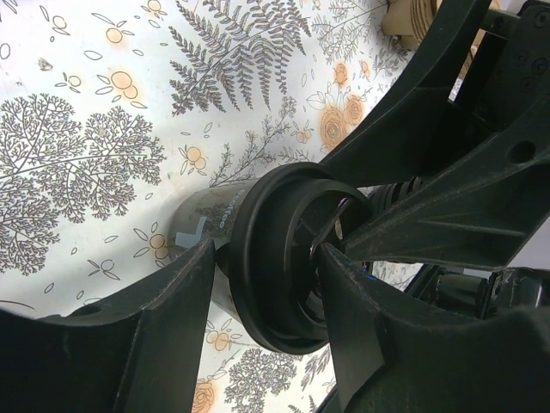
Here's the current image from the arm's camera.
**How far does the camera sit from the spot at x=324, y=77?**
30.8 centimetres

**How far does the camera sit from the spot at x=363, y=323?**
7.8 centimetres

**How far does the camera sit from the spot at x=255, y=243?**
13.5 centimetres

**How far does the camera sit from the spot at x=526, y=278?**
39.8 centimetres

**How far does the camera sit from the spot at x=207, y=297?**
13.4 centimetres

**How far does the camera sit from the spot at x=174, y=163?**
21.4 centimetres

